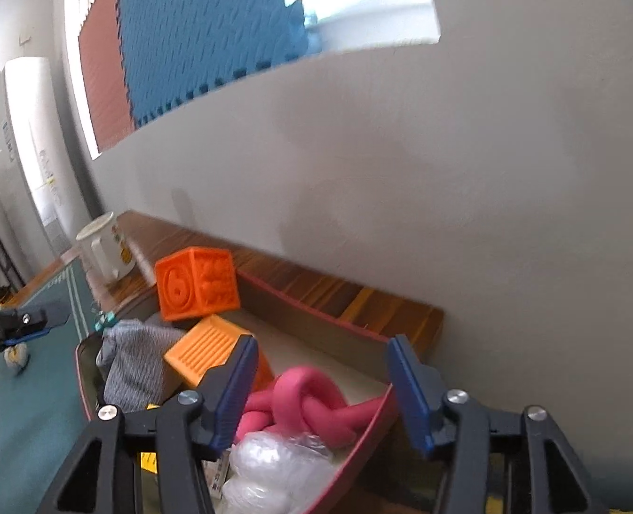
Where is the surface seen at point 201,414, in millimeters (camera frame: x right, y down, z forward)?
(-33, 44, 69)

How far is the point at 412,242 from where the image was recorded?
231 millimetres

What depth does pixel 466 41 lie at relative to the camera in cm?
12.0

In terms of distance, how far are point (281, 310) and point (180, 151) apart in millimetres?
328

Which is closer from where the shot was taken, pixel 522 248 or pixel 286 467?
pixel 286 467

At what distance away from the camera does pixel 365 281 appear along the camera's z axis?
29.3 centimetres

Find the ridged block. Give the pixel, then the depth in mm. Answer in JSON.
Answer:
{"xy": [210, 352], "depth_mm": 180}

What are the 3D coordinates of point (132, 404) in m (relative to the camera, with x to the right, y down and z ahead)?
(-0.131, 0.102, 0.155)

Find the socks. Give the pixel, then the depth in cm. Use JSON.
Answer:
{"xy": [135, 364], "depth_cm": 16.6}

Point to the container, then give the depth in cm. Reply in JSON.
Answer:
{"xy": [365, 447], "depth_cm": 11.8}

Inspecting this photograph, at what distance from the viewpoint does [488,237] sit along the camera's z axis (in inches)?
7.20

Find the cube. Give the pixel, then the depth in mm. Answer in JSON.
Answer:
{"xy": [196, 284], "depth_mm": 209}

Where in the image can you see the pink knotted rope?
(309, 404)

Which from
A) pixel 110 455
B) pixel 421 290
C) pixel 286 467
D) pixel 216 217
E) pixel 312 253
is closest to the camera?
pixel 110 455

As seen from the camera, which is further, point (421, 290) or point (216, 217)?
point (216, 217)

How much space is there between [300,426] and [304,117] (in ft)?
0.769

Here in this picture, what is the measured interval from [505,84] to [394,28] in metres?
0.128

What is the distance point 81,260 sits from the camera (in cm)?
54.6

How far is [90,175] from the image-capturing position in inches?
43.29

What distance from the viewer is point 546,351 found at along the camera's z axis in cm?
18.3

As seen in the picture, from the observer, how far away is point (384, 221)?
23.9 centimetres

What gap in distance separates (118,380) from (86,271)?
484mm
